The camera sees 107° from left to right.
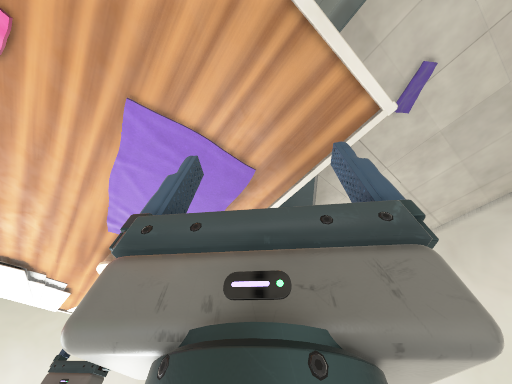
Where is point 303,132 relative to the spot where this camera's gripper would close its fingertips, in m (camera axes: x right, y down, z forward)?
(0.072, -0.071, 0.153)

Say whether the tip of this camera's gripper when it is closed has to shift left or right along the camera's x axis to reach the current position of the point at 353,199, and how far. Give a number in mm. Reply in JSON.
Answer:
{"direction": "right", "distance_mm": 54}

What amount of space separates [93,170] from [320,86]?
1.441ft

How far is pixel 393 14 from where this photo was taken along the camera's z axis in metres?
0.758

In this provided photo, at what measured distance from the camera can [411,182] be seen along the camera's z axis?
4.079 feet

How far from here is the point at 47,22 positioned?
23.8 centimetres

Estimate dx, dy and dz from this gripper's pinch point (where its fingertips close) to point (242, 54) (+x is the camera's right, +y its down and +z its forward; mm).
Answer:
(-25, -156, 91)

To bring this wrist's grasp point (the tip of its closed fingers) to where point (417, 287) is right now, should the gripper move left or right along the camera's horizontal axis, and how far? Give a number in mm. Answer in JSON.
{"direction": "right", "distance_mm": 34}

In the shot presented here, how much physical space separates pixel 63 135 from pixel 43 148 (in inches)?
2.34

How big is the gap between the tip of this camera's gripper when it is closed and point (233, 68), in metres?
0.179

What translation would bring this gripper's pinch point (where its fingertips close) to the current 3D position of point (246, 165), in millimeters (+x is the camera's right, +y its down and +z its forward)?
(-25, -21, 189)

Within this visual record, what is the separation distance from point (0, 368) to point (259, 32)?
2.466m

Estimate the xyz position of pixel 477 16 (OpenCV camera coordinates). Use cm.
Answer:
(88.2, -69.9, 75.4)

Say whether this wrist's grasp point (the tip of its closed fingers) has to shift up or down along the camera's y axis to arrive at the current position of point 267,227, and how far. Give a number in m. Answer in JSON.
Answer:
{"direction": "down", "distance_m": 0.041}

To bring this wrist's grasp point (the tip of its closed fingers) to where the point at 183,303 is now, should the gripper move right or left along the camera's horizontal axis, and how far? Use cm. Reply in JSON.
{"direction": "left", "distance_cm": 2.7}

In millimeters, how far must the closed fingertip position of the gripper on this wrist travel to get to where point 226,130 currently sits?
181

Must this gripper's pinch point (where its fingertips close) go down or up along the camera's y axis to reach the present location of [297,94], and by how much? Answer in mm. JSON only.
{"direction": "up", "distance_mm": 116}

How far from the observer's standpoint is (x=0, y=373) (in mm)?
1275

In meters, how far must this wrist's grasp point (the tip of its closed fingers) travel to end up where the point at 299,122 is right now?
0.178

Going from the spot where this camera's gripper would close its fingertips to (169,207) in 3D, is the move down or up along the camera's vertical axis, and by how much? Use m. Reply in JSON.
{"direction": "down", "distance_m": 0.037}
